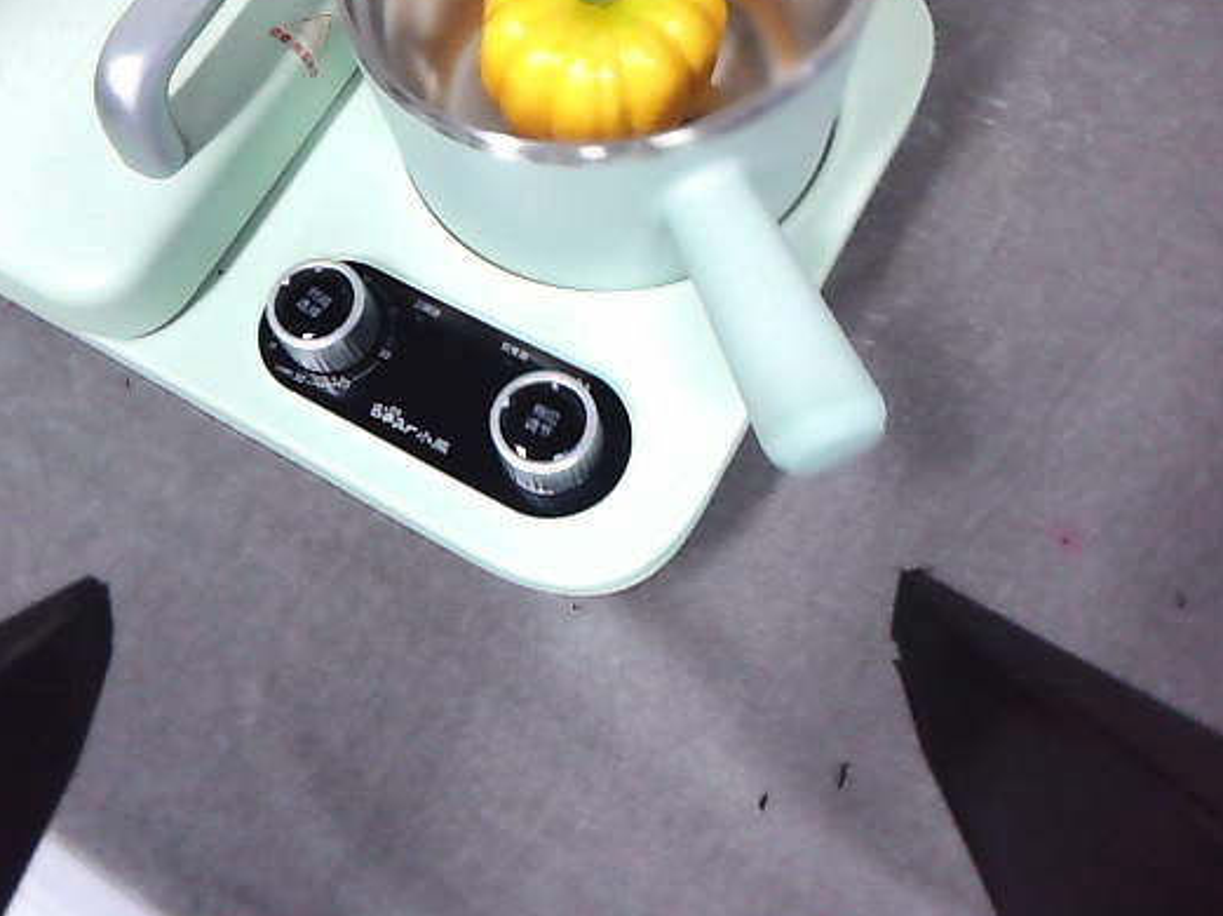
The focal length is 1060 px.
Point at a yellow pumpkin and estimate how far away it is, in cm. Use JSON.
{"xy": [604, 24], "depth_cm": 32.4}
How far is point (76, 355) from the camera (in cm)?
43.1
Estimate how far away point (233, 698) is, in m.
0.369
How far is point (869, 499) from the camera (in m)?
0.366
